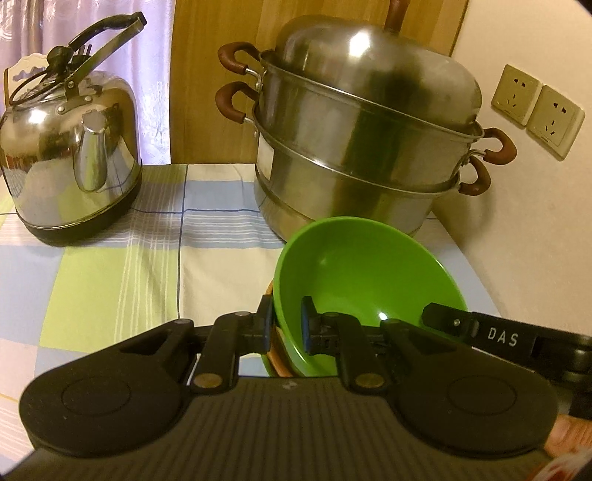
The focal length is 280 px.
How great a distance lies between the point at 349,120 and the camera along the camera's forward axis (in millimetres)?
222

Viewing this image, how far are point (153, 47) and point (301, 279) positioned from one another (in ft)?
4.037

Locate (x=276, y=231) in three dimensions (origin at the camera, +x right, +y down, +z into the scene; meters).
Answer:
(-0.016, -0.004, 0.355)

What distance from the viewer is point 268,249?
0.358 meters

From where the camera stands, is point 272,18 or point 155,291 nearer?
point 155,291

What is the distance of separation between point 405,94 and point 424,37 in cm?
32.9

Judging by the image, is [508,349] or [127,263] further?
[127,263]

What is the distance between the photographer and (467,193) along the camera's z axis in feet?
0.988

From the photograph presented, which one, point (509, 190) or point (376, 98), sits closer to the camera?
point (376, 98)

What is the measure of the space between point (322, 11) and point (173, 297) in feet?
1.473

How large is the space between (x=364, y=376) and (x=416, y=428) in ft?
0.071

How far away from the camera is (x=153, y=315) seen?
0.261 m

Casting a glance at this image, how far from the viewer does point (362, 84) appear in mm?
201

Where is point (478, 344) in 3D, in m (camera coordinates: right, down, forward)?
(0.102, 0.059, 0.115)

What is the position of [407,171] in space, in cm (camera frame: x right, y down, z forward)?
(11.5, -6.2, 24.7)

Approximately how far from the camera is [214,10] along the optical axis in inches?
11.28

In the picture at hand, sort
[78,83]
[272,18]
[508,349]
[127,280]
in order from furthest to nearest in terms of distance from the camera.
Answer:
[272,18] → [127,280] → [78,83] → [508,349]

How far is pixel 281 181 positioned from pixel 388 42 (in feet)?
0.603

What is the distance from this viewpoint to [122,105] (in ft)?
0.893

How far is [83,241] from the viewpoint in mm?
296

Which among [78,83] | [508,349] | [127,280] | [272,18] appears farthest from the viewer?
[272,18]

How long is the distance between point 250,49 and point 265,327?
1.166 ft

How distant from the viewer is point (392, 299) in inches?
8.36
